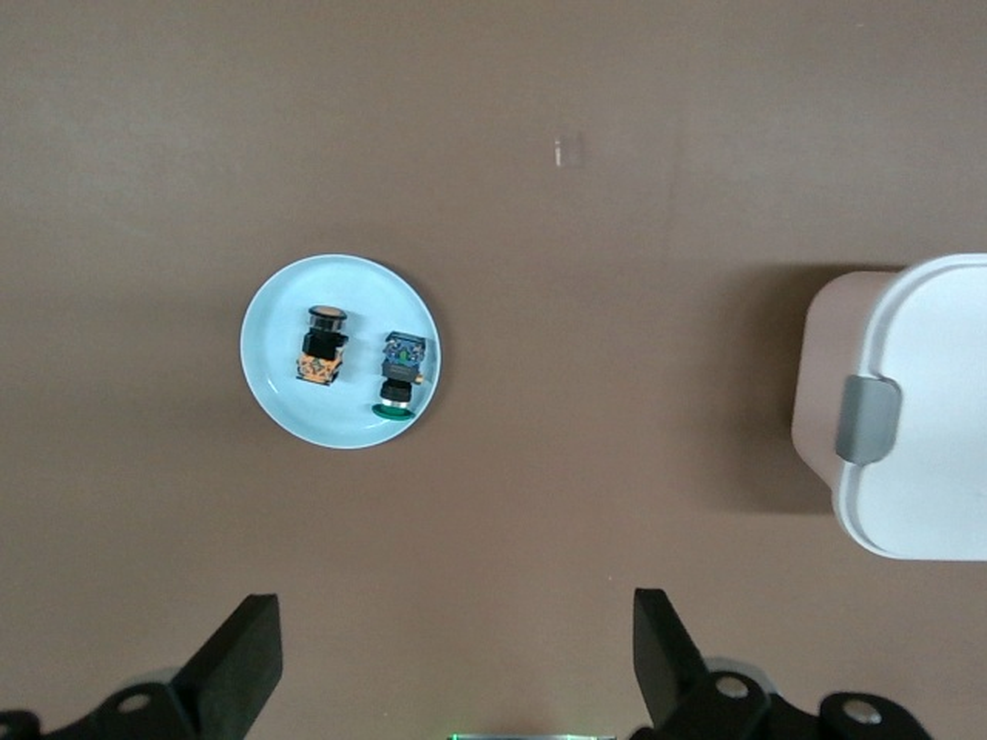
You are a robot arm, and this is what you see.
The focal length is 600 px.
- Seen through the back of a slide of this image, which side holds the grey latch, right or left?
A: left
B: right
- A
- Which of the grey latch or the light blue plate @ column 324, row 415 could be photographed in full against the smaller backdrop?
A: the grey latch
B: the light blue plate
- A
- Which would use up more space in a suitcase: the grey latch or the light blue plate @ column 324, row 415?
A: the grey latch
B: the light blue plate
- B
